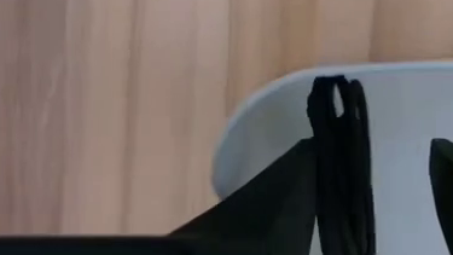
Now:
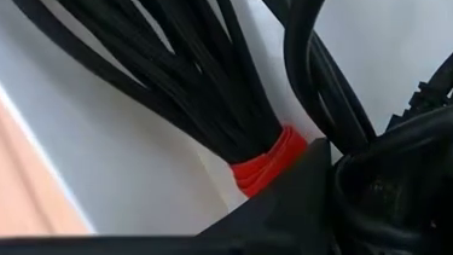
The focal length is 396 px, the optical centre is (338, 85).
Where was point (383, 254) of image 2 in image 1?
moved
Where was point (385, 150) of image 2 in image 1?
moved
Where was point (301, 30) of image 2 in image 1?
moved
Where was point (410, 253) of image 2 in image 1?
moved
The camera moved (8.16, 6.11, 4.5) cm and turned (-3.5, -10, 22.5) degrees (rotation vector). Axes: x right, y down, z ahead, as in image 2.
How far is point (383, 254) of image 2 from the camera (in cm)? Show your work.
Same point in image 1: it moved, so can't triangulate
Estimated depth ≈ 8.6 cm
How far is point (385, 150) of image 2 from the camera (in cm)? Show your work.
Same point in image 1: it moved, so can't triangulate
Estimated depth ≈ 8.4 cm
